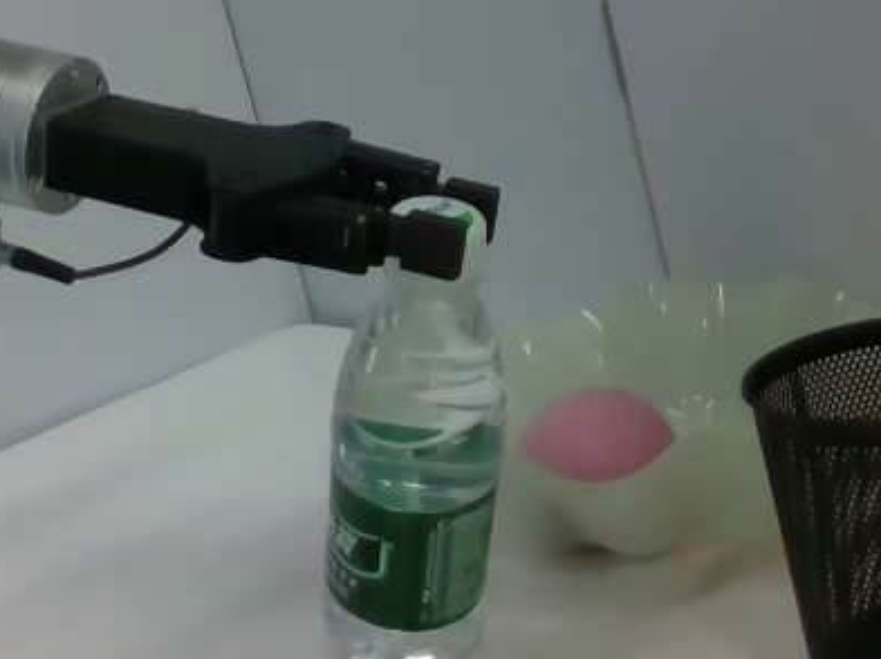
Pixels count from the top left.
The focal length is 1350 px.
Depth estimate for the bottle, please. About 45.9 cm.
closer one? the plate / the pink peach The pink peach.
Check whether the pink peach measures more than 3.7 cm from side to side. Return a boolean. True
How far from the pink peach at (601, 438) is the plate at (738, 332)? About 15.1 cm.
